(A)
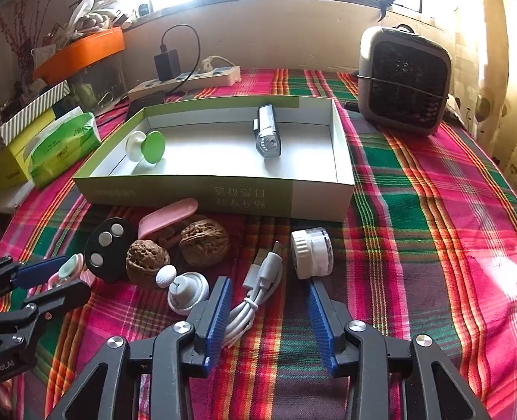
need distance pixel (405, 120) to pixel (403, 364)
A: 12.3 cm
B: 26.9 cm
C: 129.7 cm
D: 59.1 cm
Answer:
B: 26.9 cm
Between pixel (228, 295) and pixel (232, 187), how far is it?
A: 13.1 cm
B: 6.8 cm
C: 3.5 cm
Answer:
B: 6.8 cm
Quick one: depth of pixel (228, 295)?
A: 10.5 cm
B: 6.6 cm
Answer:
A: 10.5 cm
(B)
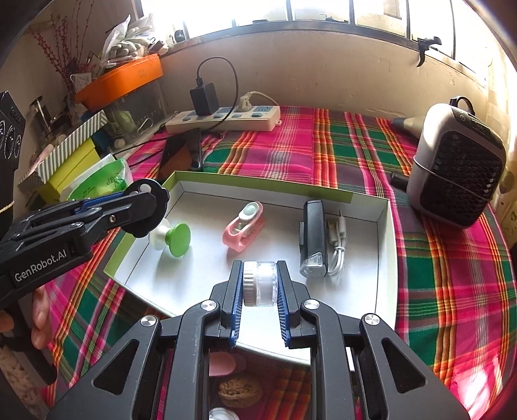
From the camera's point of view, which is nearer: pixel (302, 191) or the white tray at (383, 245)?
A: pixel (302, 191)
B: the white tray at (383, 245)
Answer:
B: the white tray at (383, 245)
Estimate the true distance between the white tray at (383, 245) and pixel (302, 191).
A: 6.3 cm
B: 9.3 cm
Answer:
B: 9.3 cm
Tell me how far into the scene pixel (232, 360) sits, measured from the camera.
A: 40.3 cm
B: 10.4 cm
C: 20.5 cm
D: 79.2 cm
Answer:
B: 10.4 cm
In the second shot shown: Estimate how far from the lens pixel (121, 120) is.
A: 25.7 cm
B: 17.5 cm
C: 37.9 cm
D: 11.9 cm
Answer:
C: 37.9 cm
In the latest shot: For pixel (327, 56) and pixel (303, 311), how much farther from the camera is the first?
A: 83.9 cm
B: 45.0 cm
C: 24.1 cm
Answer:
C: 24.1 cm
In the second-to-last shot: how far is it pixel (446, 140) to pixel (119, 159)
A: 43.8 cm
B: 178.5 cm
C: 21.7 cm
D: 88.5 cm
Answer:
A: 43.8 cm
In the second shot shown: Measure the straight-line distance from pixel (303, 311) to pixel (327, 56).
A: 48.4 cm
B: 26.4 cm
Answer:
A: 48.4 cm
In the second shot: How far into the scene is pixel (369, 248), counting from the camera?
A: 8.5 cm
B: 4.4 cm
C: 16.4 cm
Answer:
C: 16.4 cm
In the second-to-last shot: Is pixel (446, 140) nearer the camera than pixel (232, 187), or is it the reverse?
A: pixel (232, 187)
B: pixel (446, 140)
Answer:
A: pixel (232, 187)
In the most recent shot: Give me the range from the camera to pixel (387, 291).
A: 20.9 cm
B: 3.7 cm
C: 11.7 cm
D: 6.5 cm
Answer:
C: 11.7 cm
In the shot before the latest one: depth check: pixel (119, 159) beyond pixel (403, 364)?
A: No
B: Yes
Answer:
B: Yes
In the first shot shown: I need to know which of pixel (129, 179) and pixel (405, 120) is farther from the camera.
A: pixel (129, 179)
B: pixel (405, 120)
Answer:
B: pixel (405, 120)
